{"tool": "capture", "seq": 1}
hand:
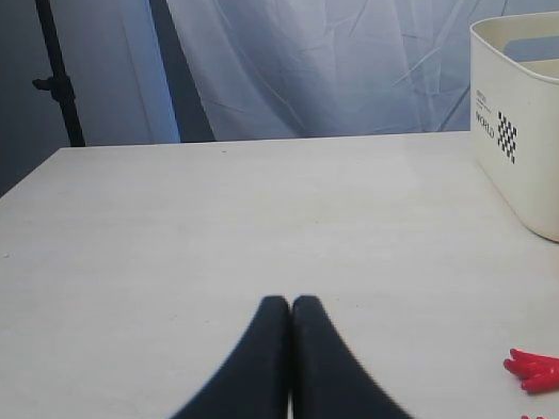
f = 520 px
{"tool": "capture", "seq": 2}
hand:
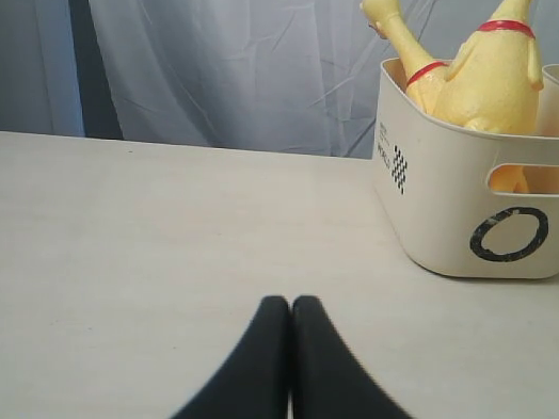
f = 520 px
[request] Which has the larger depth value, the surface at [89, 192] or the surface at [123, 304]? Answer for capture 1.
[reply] surface at [89, 192]
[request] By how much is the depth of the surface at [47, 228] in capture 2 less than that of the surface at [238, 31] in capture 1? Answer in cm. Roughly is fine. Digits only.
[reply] 39
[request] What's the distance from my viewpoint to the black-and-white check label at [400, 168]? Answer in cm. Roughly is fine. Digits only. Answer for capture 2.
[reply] 51
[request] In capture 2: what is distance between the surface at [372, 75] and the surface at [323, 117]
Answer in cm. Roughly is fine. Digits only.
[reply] 11
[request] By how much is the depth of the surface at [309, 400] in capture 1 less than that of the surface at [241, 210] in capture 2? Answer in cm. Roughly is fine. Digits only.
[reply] 49
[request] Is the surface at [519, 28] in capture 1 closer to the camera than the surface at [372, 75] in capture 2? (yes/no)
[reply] Yes.
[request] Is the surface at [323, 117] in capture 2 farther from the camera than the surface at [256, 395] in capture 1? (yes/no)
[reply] Yes.
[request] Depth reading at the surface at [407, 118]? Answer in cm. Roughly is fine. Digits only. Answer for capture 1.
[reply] 88
